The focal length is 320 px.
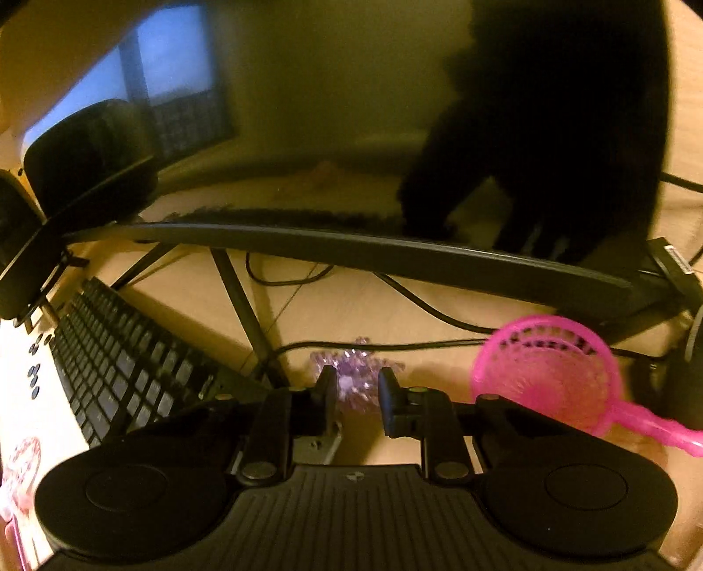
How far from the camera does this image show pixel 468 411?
0.089 m

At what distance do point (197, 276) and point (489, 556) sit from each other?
12.48 inches

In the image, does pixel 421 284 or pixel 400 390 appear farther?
pixel 421 284

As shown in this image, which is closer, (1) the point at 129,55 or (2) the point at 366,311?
(1) the point at 129,55

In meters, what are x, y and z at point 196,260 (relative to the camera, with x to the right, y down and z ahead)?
(-0.151, -0.041, 0.318)

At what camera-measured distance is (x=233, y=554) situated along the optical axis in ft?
0.109

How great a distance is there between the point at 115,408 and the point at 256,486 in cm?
17.1

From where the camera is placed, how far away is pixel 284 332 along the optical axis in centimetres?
21.9

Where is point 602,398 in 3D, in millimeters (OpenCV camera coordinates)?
(113, 43, 104)

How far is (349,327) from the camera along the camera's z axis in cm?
20.5

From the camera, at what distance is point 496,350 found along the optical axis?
0.135 meters

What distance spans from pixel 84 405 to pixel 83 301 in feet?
0.503

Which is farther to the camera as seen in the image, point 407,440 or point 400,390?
point 407,440

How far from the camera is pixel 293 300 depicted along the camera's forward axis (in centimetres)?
23.7

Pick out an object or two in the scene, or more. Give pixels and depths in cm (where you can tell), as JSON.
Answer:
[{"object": "keyboard", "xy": [131, 374], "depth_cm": 17.6}, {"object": "pink toy strainer", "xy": [548, 377]}]

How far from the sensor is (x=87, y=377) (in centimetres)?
19.3

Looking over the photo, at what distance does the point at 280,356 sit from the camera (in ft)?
0.676

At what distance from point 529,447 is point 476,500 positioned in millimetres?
20
